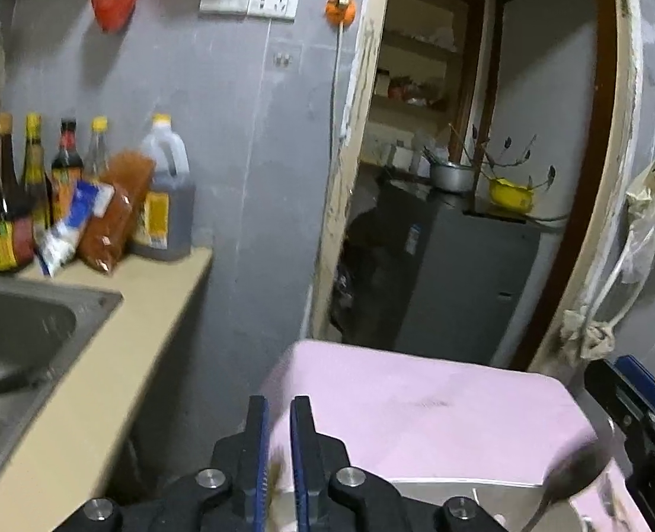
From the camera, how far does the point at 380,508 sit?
0.204 feet

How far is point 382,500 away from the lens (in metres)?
0.065

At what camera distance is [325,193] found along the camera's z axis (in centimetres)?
67.8

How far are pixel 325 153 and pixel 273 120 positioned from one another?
0.365ft

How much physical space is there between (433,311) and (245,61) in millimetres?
964

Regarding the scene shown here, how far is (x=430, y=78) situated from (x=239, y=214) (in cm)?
170.2

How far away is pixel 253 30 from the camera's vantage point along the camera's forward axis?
54.4 cm

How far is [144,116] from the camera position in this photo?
0.574m

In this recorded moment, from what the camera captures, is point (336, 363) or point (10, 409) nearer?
point (10, 409)

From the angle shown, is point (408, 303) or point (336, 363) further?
point (408, 303)

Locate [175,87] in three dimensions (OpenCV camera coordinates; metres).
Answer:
(-0.260, -0.333, 0.564)

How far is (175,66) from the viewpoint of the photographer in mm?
548

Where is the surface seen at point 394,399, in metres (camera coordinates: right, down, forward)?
(0.077, 0.144, 0.380)

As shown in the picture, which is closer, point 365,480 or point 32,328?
point 365,480

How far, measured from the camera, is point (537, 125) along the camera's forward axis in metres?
1.276

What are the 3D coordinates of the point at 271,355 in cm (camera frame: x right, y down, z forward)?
(-12.3, 20.0, 79.2)

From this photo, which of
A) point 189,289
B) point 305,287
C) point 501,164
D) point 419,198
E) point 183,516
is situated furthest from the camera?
point 501,164

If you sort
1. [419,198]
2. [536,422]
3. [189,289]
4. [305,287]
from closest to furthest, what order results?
[536,422], [189,289], [305,287], [419,198]

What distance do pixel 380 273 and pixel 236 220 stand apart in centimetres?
88.4

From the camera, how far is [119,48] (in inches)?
20.24

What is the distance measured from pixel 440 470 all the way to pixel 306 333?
1.702ft

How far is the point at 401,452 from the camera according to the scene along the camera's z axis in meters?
0.305

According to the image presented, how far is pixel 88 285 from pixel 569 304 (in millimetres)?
1107
